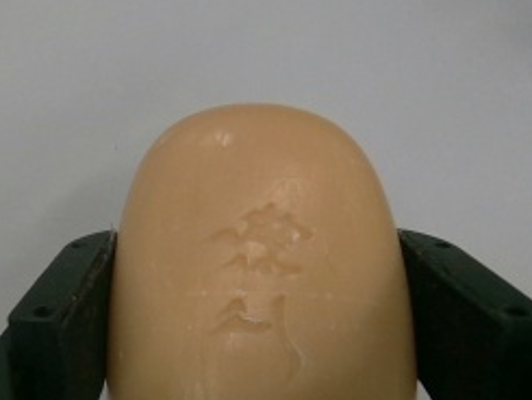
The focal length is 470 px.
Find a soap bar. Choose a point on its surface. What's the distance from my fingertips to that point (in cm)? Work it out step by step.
Where the fingertips would meet: pixel (244, 268), depth ≈ 11.4 cm
Soap bar: pixel (263, 355), depth ≈ 7.0 cm
Forward = object depth − fingertip depth = 7.0 − 11.4 = -4.4 cm
Right of the fingertips ≈ -0.1 cm
Down from the fingertips ≈ 1.0 cm
Total distance = √(forward² + right² + down²) = √((-4.4)² + (-0.1)² + 1.0²) = 4.5 cm
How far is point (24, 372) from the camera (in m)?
0.066
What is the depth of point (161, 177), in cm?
8.5
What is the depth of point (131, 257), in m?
0.081
